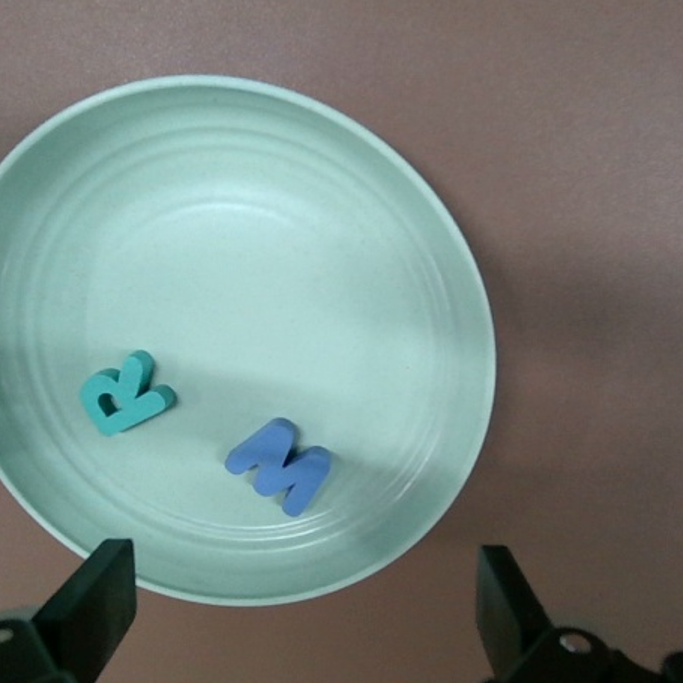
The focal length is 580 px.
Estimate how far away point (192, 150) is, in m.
0.206
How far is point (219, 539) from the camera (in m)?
0.251
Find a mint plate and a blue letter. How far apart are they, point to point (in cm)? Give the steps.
Mint plate: pixel (219, 227), depth ~ 21.6 cm
Blue letter: pixel (282, 466), depth ~ 23.8 cm
Difference across the image ~ 9.5 cm
Depth difference = 23.8 - 21.6 = 2.2 cm
Distance = sqrt(difference across the image**2 + depth difference**2) = sqrt(9.5**2 + 2.2**2) = 9.8 cm
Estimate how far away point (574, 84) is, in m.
0.199
